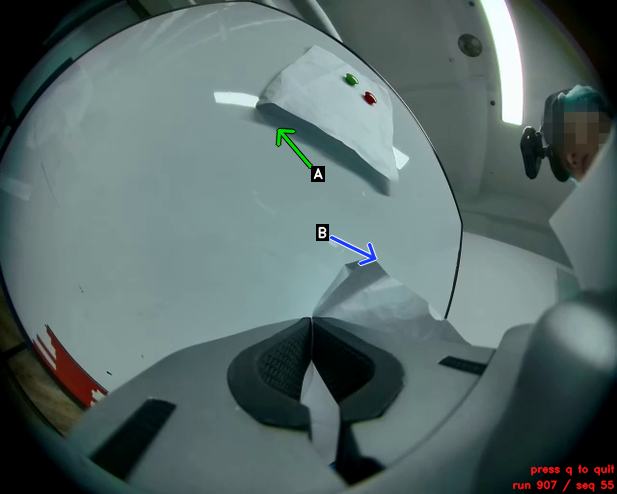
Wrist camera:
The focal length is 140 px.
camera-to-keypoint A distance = 12.1 centimeters
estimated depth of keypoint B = 16.8 centimeters
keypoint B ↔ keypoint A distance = 17.6 centimeters
